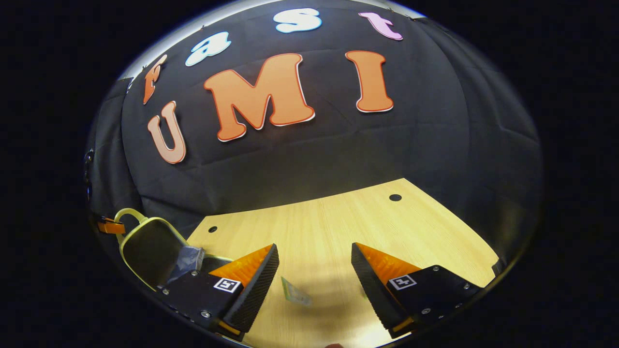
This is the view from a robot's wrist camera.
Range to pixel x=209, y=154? 53.3 centimeters
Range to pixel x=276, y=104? 46.6 centimeters
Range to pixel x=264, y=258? 11.8 centimeters
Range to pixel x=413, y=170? 65.3 centimeters
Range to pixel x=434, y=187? 67.3 centimeters
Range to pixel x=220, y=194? 63.7 centimeters
